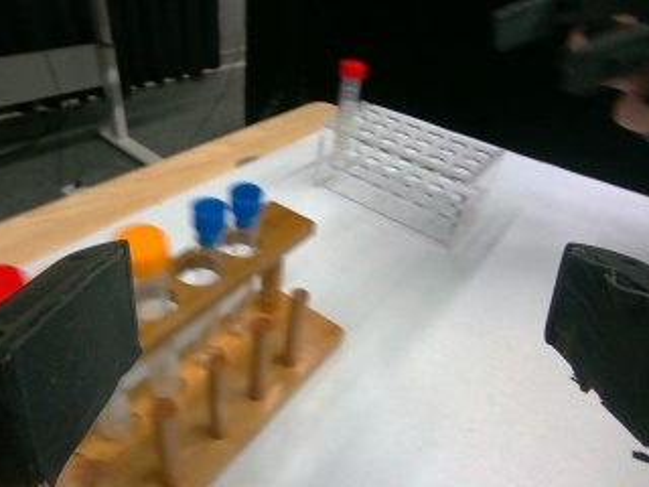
Based on this photo, what's the distance between pixel column 183, row 406 and pixel column 418, row 398?
[A] 6.5 cm
[B] 14.0 cm
[C] 30.2 cm
B
How far back from the lens is pixel column 418, row 398?
[A] 27.4 cm
[B] 43.6 cm
A
Does the gap between the lens and pixel column 518, row 380 exceed 70 cm?
[A] Yes
[B] No
B
Can you estimate how far pixel column 518, row 380 is from pixel column 25, row 191?
[A] 165.0 cm
[B] 95.7 cm
A
How far away from the viewer does pixel column 183, row 406 sit?
[A] 11.7 cm
[B] 23.2 cm
B
Which sits further from the lens, pixel column 183, row 114 or pixel column 313, row 398?
[A] pixel column 183, row 114
[B] pixel column 313, row 398
A
How far from pixel column 183, row 114 is pixel column 313, row 398?
[A] 209.0 cm
[B] 108.9 cm
[C] 401.0 cm
A
